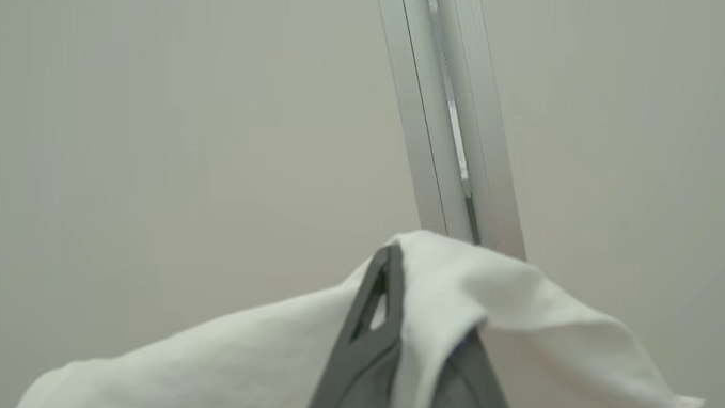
In this image, pixel x=172, y=246 is behind pixel x=702, y=191 by roughly 4.7 in.
The estimated depth of pixel x=273, y=20 from the camera is 16.4 in.
The real-world distance between pixel x=172, y=246 and pixel x=71, y=57 is approximately 7.7 in.
Of pixel x=611, y=256 and pixel x=71, y=57, the shallower in depth is pixel x=611, y=256.
Measured from the camera, pixel x=333, y=168 is 15.1 in away.
The estimated depth of pixel x=71, y=350 from the camera is 18.7 in.
The direct distance between pixel x=702, y=191 and pixel x=71, y=350 works out to 19.8 in.
